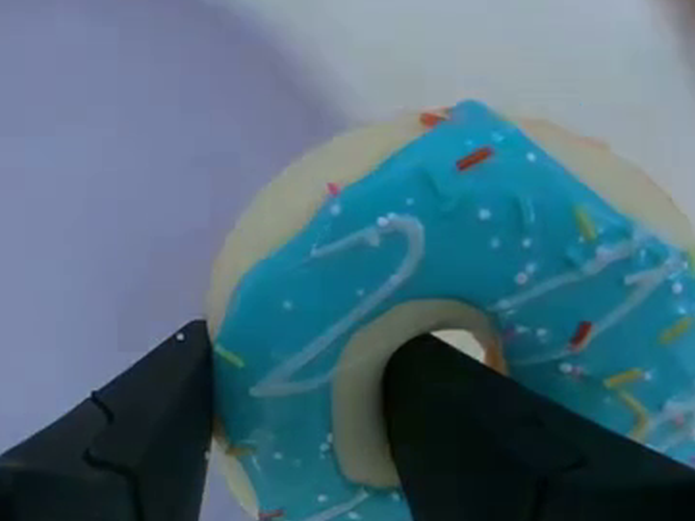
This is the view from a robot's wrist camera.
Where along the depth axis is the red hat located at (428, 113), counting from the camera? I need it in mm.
red hat not visible
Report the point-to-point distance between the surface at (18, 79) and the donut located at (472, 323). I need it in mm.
145 mm
